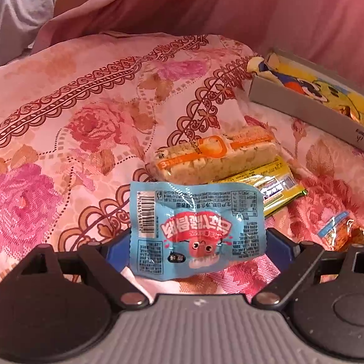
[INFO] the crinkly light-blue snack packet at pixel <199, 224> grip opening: 2.3 inches
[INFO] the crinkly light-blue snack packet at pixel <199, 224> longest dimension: 3.3 inches
